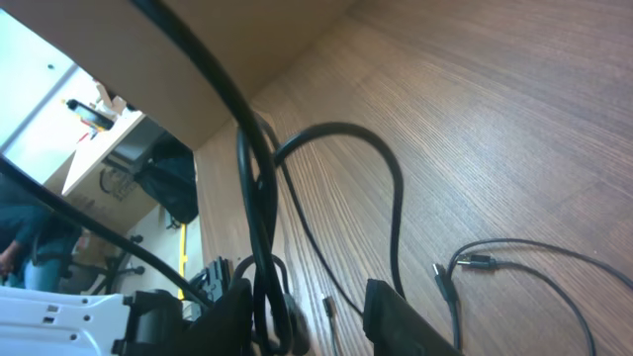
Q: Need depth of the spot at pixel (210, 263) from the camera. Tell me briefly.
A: 54.8 centimeters.
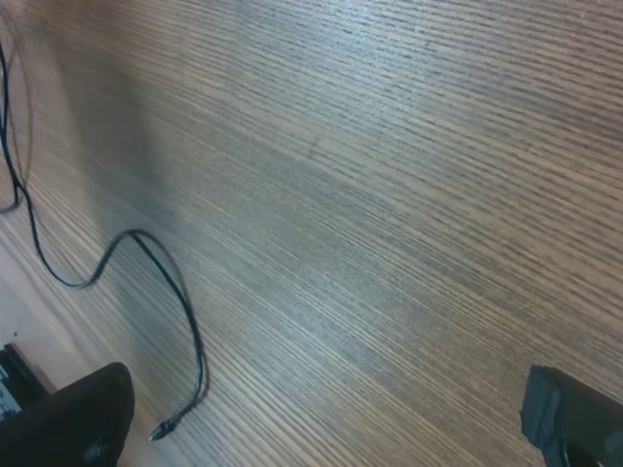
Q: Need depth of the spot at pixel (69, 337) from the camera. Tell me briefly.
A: 39.2 centimeters.
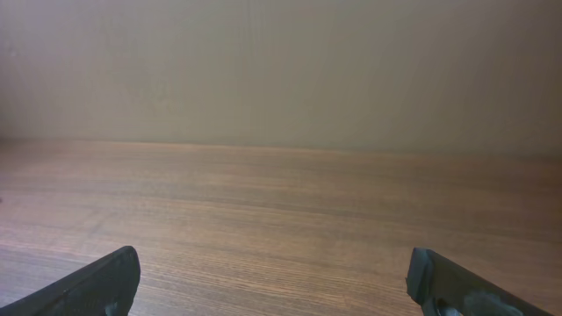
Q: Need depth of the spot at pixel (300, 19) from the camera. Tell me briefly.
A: 53.9 centimeters.
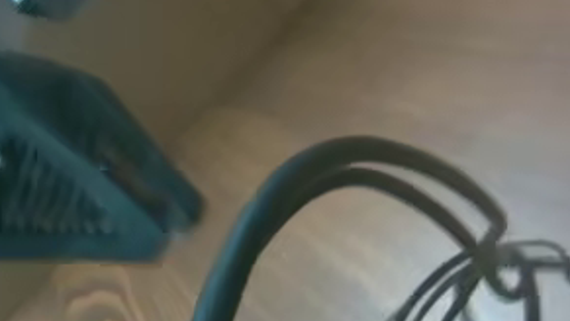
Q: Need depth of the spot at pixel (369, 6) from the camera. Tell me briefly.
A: 89.3 centimeters.
